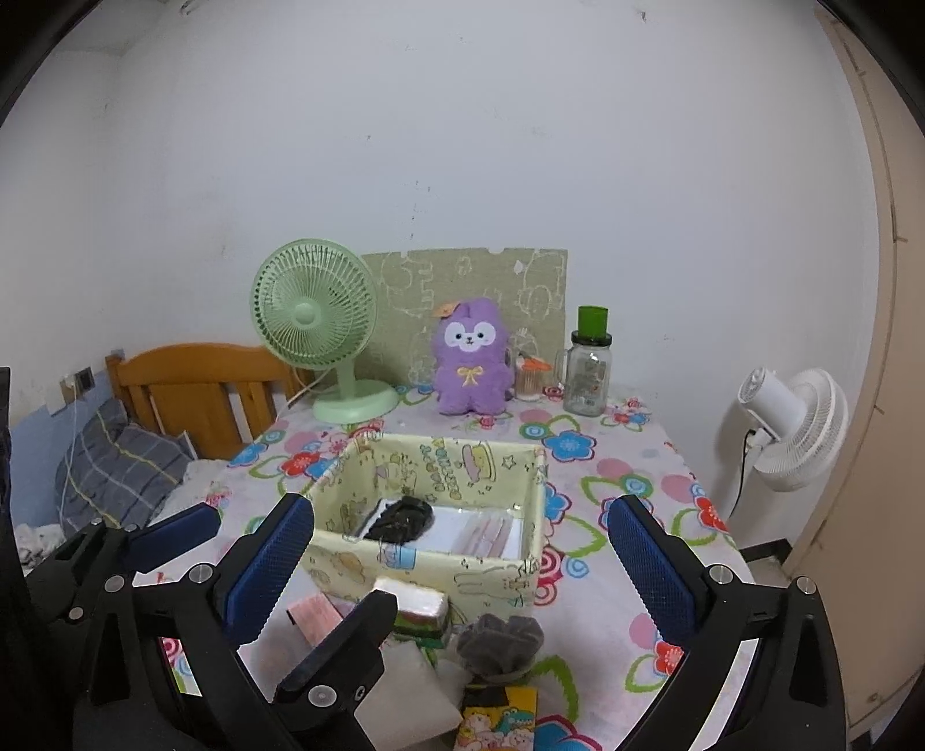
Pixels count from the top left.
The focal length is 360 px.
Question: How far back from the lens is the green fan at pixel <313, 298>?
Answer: approximately 484 millimeters

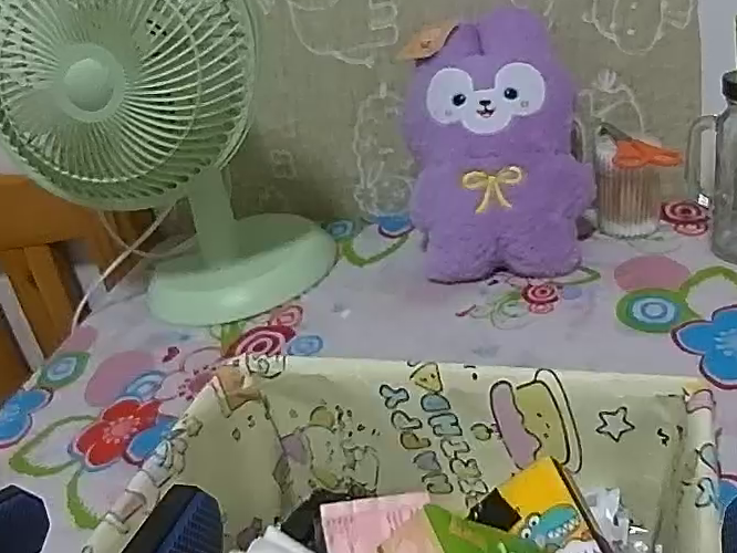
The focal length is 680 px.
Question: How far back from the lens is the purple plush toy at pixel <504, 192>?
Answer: approximately 486 millimeters

